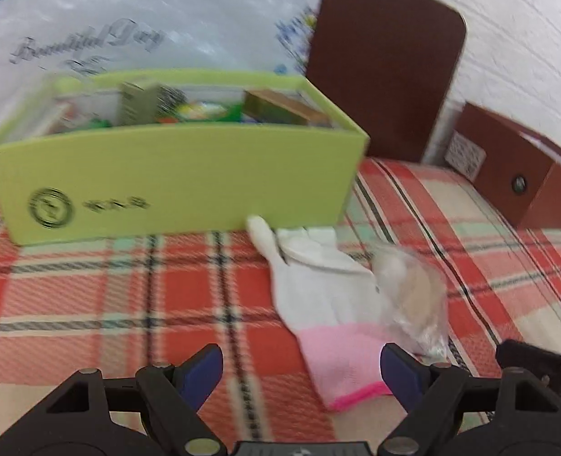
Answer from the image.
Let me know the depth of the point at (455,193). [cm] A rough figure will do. 39
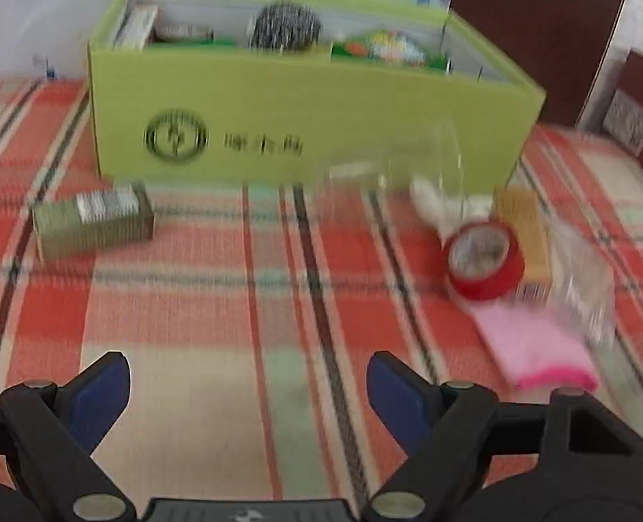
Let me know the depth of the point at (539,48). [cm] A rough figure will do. 45
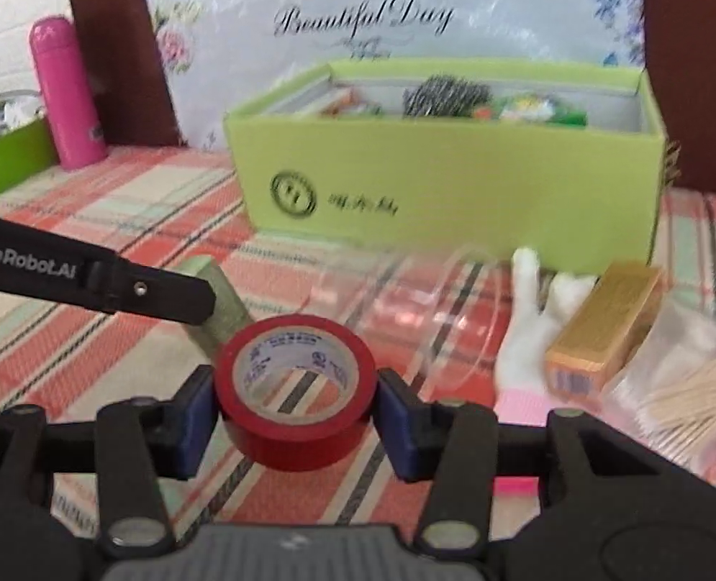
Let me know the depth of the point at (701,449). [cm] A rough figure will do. 18
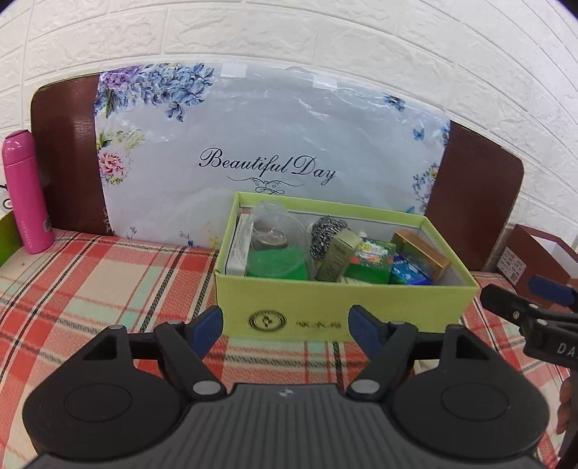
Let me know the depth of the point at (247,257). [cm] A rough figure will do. 27
